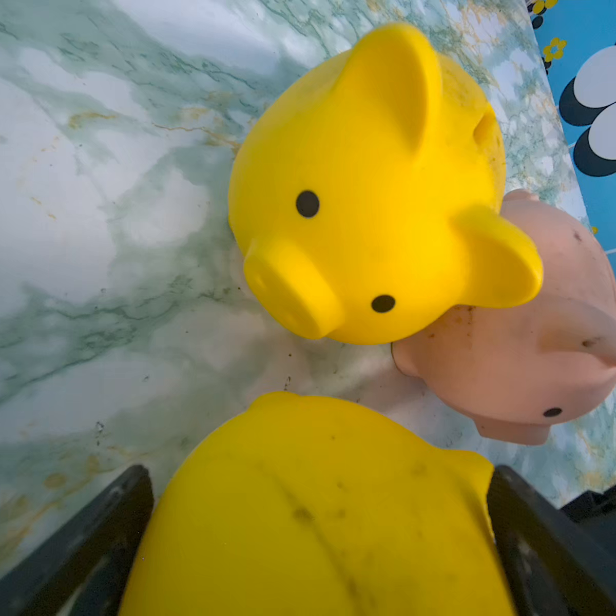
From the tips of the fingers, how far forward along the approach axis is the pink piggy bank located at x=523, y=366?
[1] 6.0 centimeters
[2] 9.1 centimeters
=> 1
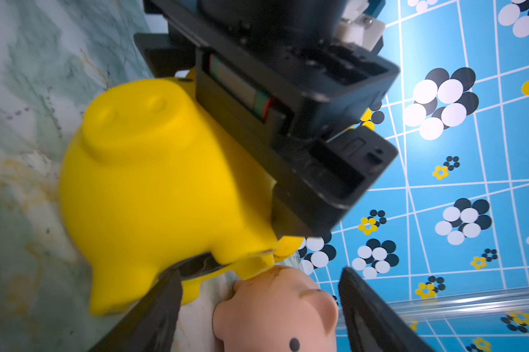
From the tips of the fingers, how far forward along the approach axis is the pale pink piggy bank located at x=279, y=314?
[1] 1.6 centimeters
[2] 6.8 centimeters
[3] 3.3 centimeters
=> 3
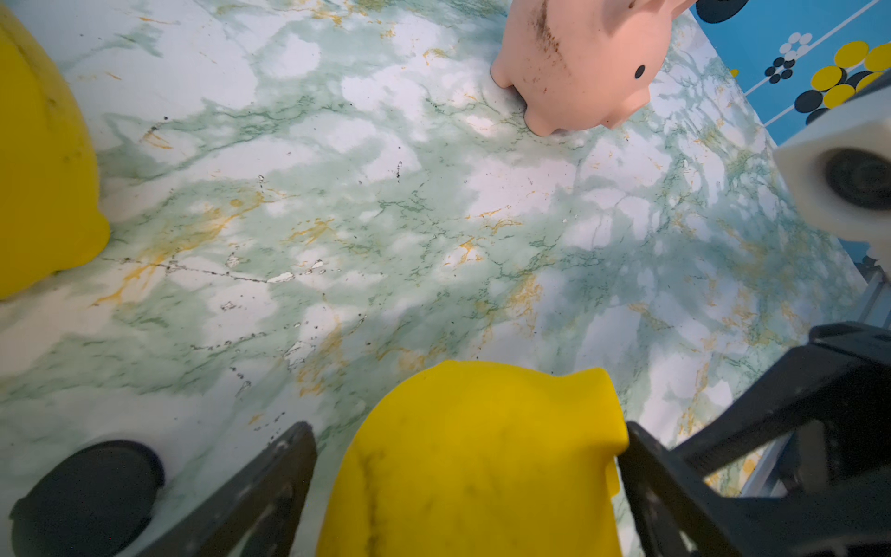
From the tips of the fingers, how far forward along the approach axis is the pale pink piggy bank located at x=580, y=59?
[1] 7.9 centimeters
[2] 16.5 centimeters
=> 2
